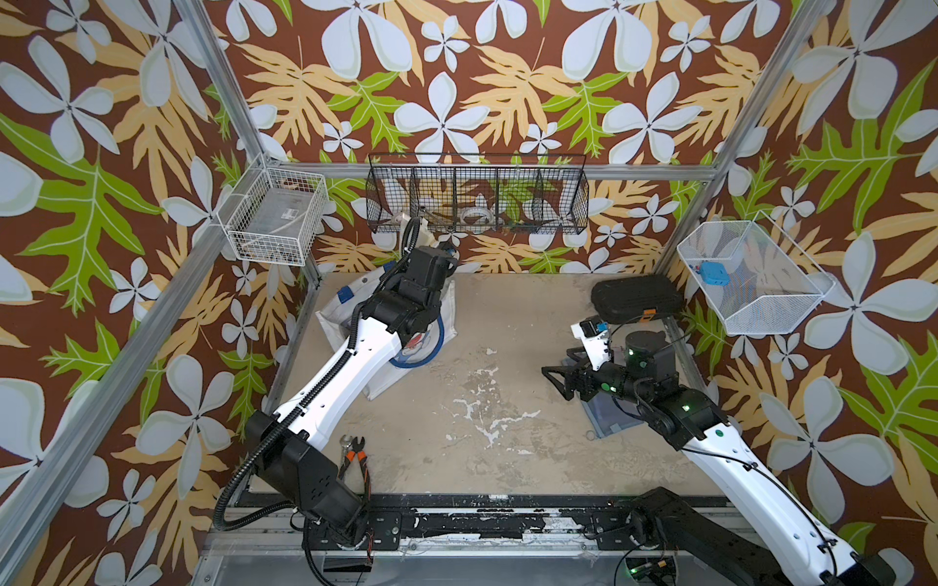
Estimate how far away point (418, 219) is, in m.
0.840
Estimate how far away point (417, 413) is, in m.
0.924
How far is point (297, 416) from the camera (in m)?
0.429
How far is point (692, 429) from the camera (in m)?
0.496
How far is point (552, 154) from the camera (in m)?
0.932
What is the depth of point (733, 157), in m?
0.914
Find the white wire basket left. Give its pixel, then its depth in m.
(277, 211), 0.881 m
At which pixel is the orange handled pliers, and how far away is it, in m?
(357, 445), 0.872 m
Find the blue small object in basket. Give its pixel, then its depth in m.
(712, 273), 0.873 m
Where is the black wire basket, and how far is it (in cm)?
(415, 192), 98.6 cm
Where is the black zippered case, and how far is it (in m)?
(641, 306), 1.076 m
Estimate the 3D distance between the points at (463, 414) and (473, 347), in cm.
20.6
